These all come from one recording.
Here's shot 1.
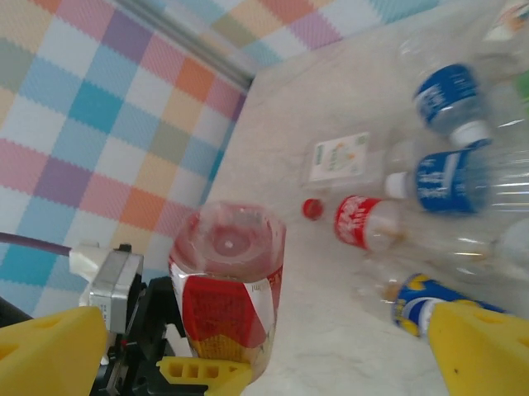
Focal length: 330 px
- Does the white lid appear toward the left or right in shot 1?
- Right
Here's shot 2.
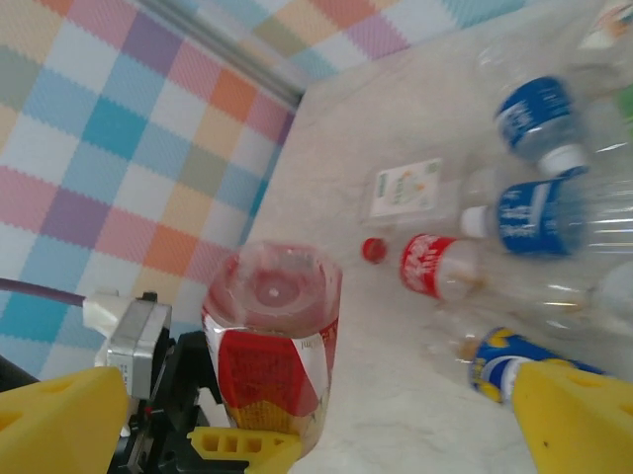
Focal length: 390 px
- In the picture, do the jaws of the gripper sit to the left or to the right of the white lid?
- Left
